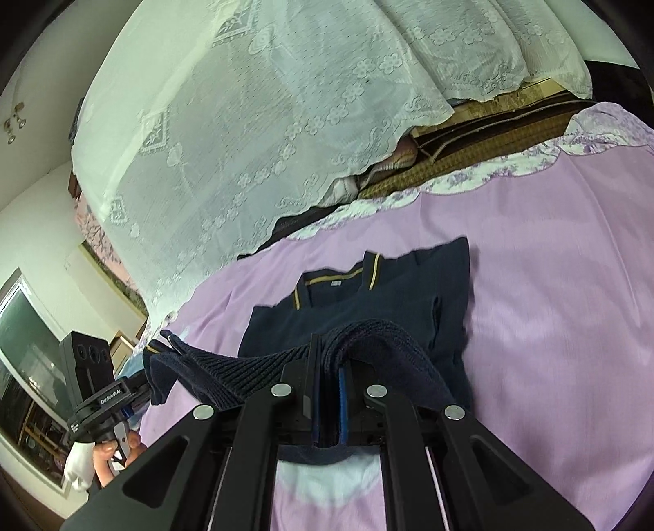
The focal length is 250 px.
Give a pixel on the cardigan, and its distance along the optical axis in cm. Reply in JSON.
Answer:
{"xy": [368, 311], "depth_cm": 29.6}

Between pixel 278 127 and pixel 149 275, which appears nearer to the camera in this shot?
pixel 278 127

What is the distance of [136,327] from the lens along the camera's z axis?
1.48m

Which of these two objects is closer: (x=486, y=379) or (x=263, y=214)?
(x=486, y=379)

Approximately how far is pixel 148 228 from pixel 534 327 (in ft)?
3.74

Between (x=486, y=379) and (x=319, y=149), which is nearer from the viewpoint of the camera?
(x=486, y=379)

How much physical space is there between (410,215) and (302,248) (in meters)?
0.24

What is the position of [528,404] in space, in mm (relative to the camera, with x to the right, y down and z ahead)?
(149, 96, 126)

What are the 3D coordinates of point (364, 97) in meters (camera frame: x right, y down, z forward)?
(0.071, -0.368, 0.418)

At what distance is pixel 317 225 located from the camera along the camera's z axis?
59.7 cm

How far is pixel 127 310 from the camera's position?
1.44 metres

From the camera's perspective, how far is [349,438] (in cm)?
6.6

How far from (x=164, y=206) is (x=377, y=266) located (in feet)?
2.66

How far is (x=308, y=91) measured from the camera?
441mm

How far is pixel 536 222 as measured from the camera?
0.21 m

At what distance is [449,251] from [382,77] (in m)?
0.38

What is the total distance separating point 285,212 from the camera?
70.4 cm

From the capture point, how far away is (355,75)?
38.9cm
